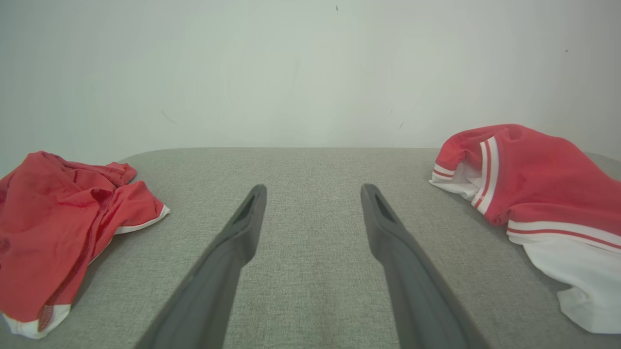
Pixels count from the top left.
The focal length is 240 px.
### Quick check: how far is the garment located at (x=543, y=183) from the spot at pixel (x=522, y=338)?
Roughly 15.8 cm in a straight line.

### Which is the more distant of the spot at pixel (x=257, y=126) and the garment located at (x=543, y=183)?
The spot at pixel (x=257, y=126), it's more distant.

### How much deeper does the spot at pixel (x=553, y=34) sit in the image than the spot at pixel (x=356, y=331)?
Roughly 33.4 cm farther from the camera.

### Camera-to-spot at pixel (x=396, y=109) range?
Looks like 59.3 cm.

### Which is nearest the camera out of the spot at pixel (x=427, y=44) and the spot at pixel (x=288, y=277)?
That's the spot at pixel (x=288, y=277).

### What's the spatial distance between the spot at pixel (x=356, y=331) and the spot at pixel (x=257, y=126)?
53.2 cm

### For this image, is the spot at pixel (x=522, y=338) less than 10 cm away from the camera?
No.

